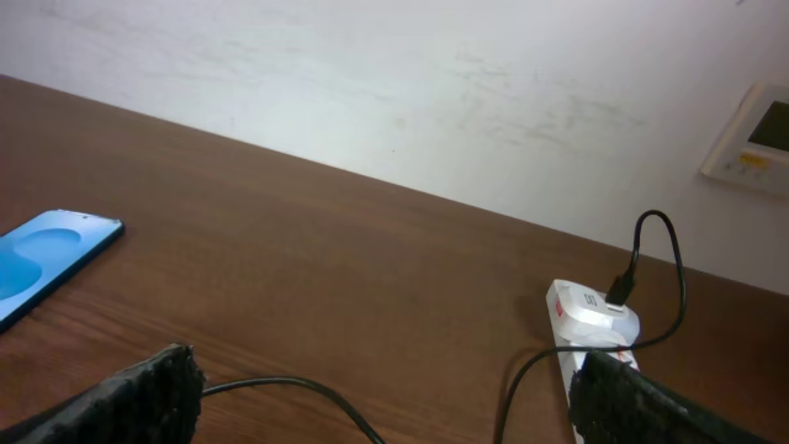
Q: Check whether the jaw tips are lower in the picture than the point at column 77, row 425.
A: No.
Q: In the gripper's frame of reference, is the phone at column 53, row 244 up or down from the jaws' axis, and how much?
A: Down by 3.5 in.
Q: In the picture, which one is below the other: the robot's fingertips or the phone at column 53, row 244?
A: The robot's fingertips.
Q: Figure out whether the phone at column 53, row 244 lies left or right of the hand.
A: Left.
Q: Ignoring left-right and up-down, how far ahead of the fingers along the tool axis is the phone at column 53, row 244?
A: 9.0 in.
